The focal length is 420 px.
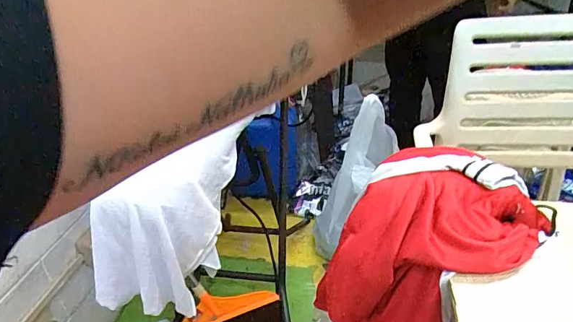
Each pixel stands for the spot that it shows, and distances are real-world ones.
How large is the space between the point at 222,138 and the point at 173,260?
0.226 m

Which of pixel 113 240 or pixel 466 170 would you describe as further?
pixel 113 240

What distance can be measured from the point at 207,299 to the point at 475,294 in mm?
798

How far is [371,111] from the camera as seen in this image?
1280mm

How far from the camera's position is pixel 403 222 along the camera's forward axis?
0.546 meters

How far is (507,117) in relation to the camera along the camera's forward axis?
0.878 meters

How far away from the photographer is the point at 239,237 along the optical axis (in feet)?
4.691

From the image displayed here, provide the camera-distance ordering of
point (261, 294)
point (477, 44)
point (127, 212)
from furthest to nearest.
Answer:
point (261, 294) → point (477, 44) → point (127, 212)

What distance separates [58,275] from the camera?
0.974m

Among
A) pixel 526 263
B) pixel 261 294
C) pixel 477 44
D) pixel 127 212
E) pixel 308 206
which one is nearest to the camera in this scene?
pixel 526 263

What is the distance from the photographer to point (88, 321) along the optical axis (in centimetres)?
111.9

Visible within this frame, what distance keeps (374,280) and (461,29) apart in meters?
0.513

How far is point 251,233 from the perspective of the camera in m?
1.418

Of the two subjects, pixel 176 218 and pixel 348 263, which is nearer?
pixel 348 263

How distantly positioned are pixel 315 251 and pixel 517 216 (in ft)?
3.094

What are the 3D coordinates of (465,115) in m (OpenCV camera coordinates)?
(0.349, -0.087, 0.864)

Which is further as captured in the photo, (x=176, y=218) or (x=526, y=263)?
(x=176, y=218)

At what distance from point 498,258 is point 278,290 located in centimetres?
79.1

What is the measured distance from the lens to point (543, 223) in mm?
592

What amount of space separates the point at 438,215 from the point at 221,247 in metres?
1.032

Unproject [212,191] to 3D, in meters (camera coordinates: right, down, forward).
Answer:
(-0.137, 0.056, 0.771)

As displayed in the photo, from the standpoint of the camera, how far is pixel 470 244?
51.0cm

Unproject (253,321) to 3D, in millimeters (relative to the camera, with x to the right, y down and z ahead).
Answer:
(-91, 447, 1160)
